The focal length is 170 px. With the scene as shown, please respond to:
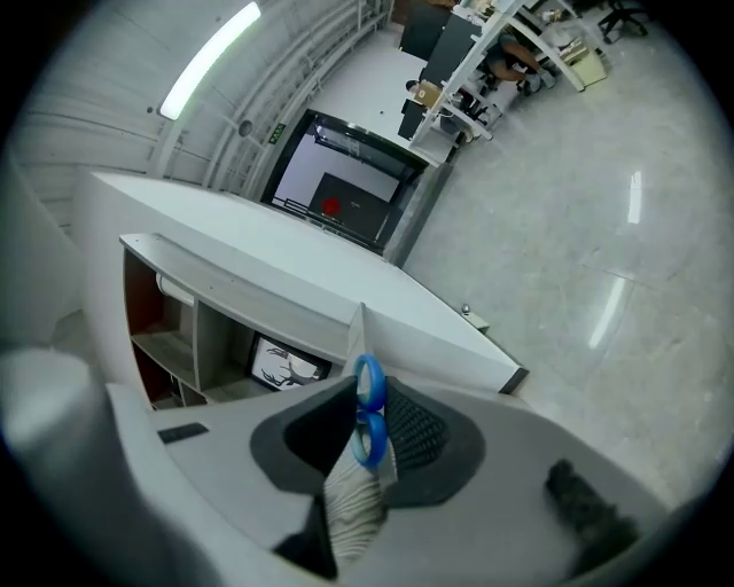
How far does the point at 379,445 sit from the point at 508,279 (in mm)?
1025

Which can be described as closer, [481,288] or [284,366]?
[284,366]

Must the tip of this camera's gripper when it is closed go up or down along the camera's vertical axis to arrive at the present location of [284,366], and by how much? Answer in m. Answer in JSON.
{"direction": "down", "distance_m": 0.122}

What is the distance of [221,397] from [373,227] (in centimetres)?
355.1

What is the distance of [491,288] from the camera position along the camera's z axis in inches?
34.73

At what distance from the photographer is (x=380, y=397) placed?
0.10 meters

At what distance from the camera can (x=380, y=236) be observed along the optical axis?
11.258ft

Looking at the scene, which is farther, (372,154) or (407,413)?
(372,154)

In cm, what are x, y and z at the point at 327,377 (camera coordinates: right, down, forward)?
(-10.2, 19.7, 38.0)

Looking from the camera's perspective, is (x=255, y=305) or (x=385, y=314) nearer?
(x=255, y=305)

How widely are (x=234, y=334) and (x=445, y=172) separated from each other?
3.15 metres

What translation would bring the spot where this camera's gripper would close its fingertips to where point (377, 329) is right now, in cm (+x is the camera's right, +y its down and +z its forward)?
(2.3, 2.8, 28.6)

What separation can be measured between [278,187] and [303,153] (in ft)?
2.84

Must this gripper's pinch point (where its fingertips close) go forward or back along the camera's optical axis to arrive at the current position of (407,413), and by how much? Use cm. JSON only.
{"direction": "back", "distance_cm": 3.1}

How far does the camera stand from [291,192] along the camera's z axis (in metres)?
3.00

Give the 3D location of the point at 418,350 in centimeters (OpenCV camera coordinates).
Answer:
(11.9, 14.1, 41.9)

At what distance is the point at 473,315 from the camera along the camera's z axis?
914 millimetres

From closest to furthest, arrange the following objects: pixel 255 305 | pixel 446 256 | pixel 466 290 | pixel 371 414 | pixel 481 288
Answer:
pixel 371 414 → pixel 255 305 → pixel 481 288 → pixel 466 290 → pixel 446 256

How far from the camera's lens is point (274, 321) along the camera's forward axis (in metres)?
0.27

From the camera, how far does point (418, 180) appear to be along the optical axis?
9.311 ft

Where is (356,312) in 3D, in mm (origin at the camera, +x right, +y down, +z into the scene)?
(-32, 39, 379)

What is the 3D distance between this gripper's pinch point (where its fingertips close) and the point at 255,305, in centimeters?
26.4

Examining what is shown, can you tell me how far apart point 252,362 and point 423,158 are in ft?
11.39

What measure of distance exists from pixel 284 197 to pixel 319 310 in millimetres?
3663

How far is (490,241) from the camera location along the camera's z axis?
40.36 inches

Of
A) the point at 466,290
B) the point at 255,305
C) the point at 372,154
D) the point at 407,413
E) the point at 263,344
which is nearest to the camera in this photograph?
the point at 407,413

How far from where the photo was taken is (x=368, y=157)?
2887 mm
